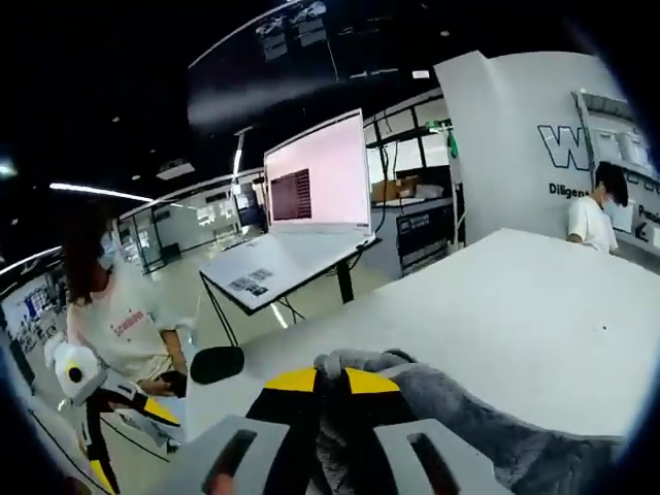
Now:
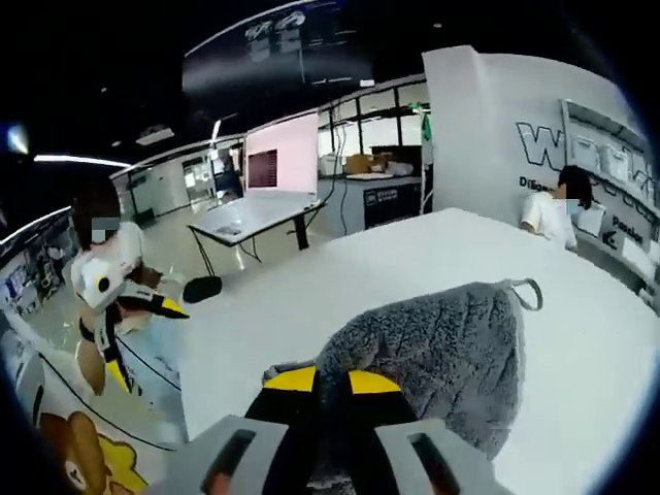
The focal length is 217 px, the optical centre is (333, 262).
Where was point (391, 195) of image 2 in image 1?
[424, 220]
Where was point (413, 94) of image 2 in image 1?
[431, 111]
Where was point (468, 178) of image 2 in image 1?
[500, 194]
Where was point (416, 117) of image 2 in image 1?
[436, 135]
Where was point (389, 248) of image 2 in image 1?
[483, 330]
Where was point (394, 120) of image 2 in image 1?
[414, 141]
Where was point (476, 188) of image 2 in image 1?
[509, 203]
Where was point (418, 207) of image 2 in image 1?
[452, 231]
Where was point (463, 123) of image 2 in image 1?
[487, 135]
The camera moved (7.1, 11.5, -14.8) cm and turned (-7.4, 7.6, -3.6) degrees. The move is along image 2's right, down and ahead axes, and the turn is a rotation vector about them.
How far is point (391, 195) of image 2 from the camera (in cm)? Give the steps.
In image 1: (424, 220)
Lens distortion: too large to triangulate
Depth by eye ≈ 245.6 cm
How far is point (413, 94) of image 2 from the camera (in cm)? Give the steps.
In image 1: (431, 111)
Lens distortion: too large to triangulate
Depth by eye ≈ 279.0 cm
